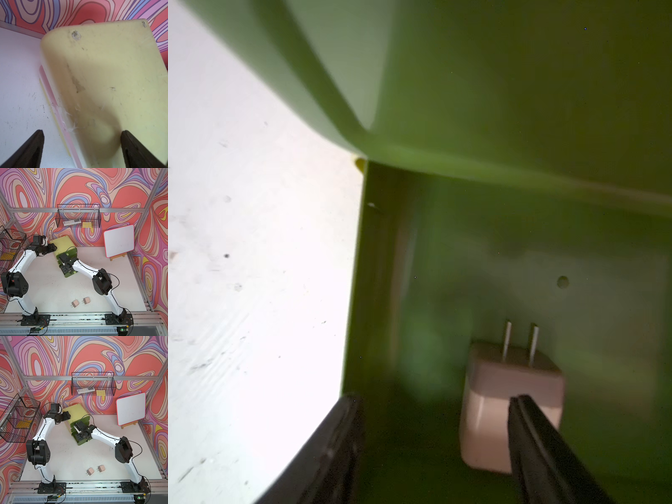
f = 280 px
distance, fingertips to the pulled-out olive-green bottom drawer located at (596, 314): 0.101m
